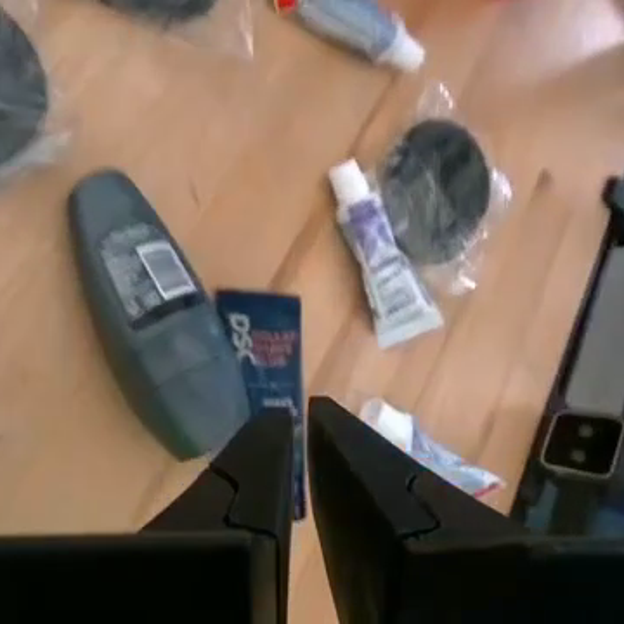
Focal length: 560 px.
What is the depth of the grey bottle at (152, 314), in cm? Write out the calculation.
Actual size ≈ 4.4 cm
Edge pixels: (98, 342), (204, 289)
Size in pixels = sqrt((204 - 98)^2 + (342 - 289)^2) = 119 px
Distance from the camera = focal length * actual size / size in pixels = 560 * 4.4 / 119 = 20.7 cm
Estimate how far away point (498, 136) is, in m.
0.377
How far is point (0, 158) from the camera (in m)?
0.199
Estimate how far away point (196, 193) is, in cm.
25.4
